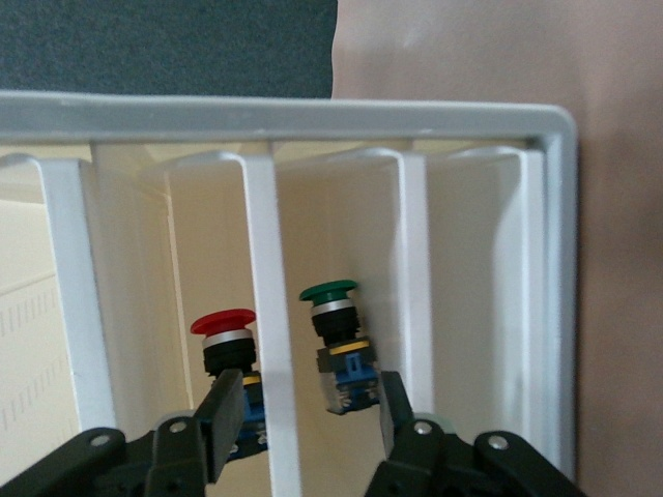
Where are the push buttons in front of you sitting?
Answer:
They are in separate compartments of a pale, divided bin.
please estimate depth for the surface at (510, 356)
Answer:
22.4 cm
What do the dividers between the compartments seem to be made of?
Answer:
White plastic
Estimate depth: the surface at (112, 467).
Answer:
10.5 cm
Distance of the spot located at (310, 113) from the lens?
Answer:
15.1 cm
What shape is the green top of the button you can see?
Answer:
Round and flat, like a mushroom cap
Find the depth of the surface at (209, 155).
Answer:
15.3 cm
